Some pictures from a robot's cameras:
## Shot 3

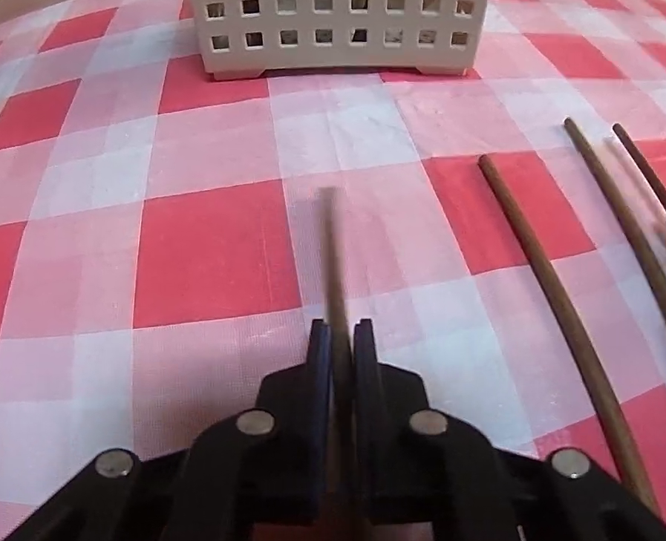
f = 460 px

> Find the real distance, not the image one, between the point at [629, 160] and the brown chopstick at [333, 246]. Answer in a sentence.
From the point at [629, 160] to the brown chopstick at [333, 246] it is 6.0 in.
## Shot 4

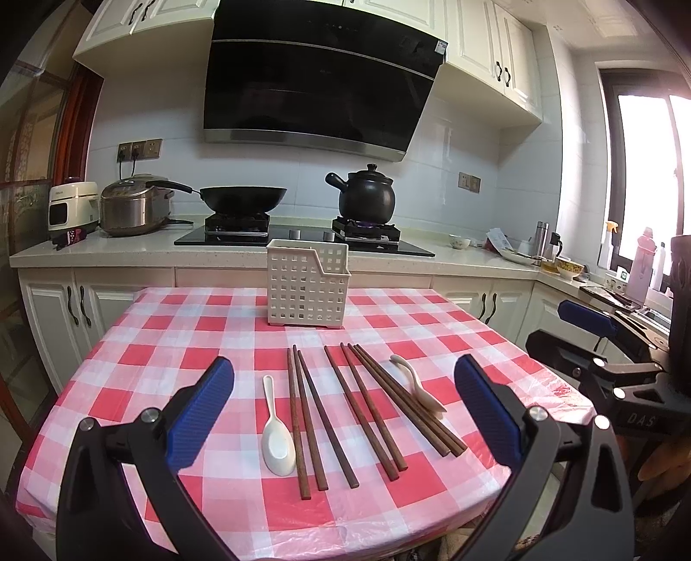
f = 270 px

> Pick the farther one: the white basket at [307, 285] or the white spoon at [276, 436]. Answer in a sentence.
Ranking the white basket at [307, 285] and the white spoon at [276, 436] by depth, the farther comes out as the white basket.
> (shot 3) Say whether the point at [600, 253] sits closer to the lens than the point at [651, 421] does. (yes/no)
no
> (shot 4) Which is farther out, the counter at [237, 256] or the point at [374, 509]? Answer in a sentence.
In terms of distance to the camera, between the counter at [237, 256] and the point at [374, 509] the larger belongs to the counter at [237, 256].
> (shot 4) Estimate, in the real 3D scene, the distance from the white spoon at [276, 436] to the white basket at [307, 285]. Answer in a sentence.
Measured in 3D, the distance from the white spoon at [276, 436] to the white basket at [307, 285] is 11.0 in.
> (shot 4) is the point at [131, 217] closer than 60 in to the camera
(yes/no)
yes
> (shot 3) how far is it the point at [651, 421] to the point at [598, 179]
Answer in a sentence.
The vector from the point at [651, 421] to the point at [598, 179] has a length of 4.3 in.
